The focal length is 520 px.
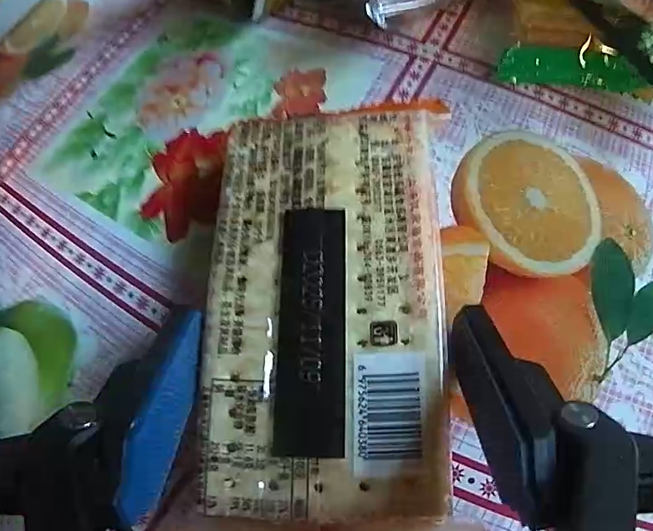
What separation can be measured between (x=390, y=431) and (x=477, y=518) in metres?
0.035

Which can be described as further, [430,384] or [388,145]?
[388,145]

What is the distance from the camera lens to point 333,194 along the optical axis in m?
0.124

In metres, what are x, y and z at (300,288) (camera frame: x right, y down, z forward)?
(-0.006, 0.005, 0.116)

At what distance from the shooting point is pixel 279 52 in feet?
0.570

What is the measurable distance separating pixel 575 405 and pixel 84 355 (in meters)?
0.123

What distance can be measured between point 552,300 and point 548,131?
0.056 meters

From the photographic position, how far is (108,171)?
0.525 ft

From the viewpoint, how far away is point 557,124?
149mm

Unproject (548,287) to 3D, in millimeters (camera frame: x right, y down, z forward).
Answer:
(59, 7, 129)

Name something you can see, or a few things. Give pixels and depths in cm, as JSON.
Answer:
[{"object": "long cracker packet", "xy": [326, 274], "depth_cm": 11.6}]

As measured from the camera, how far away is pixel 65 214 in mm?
154

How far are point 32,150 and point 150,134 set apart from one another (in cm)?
5.2

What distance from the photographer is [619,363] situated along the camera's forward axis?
117mm

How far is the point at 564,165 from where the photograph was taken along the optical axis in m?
0.143

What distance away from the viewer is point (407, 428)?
0.101 metres

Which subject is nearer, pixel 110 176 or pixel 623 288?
pixel 623 288

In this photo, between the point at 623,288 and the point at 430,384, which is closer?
the point at 430,384
